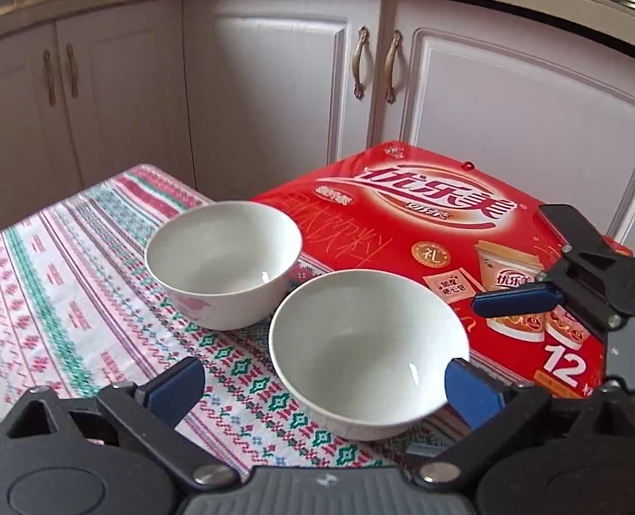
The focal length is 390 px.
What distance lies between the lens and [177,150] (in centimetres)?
110.7

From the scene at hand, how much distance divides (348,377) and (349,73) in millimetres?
620

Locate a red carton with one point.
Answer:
(435, 244)

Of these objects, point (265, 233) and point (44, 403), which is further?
point (265, 233)

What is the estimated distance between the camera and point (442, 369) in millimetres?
208

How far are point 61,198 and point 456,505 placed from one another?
109.2cm

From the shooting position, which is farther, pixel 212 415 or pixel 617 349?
pixel 212 415

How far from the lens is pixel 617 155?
0.455m

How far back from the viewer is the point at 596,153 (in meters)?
0.477

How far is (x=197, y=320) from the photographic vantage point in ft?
0.797

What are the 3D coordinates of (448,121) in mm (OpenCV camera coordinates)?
(228, -242, 624)

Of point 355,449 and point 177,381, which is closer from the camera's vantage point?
point 177,381

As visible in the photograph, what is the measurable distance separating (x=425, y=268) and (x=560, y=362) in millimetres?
152

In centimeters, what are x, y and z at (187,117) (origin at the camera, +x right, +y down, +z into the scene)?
(-39.8, -42.9, 107.9)

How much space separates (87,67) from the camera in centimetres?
75.2

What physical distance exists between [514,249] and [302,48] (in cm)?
59.4

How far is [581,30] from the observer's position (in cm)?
39.5

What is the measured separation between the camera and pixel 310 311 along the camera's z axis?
23.1cm
